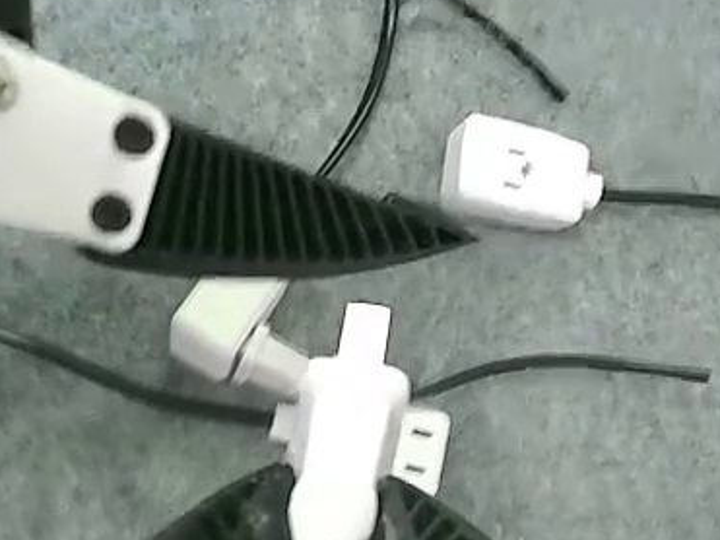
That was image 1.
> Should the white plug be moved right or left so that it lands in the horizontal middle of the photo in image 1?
left
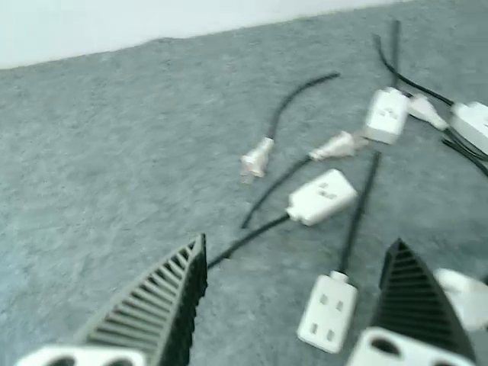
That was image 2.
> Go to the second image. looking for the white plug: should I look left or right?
right
